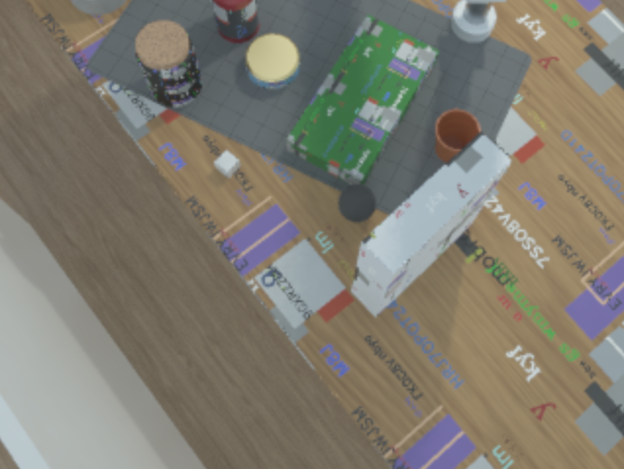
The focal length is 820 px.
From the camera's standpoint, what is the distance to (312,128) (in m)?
1.221

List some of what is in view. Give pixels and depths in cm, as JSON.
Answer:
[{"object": "can", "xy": [271, 61], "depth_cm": 125.9}, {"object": "cup", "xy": [454, 132], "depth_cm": 124.7}, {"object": "ball", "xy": [358, 203], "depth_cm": 117.5}]

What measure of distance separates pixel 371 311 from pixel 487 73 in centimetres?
43.6

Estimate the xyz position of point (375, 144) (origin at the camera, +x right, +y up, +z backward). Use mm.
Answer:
(96, 136, -1214)

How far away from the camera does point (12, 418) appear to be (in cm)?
79.5

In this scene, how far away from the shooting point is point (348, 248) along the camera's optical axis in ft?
3.988

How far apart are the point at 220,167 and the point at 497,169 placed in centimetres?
44.8

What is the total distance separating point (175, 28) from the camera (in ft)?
3.807

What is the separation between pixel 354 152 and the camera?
47.65 inches

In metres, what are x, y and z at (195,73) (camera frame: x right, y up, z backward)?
(-0.173, 0.240, -1.218)

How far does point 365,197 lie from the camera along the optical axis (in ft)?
3.866

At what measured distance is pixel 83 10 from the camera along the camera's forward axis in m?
1.319

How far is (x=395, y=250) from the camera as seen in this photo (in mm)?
927
